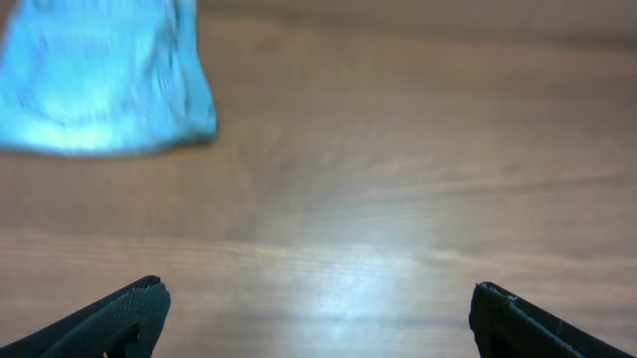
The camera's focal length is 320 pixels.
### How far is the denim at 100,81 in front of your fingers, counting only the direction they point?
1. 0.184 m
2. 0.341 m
2

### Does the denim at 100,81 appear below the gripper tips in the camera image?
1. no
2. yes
1

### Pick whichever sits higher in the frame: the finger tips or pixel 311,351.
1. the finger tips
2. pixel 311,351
1

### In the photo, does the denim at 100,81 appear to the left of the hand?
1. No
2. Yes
2

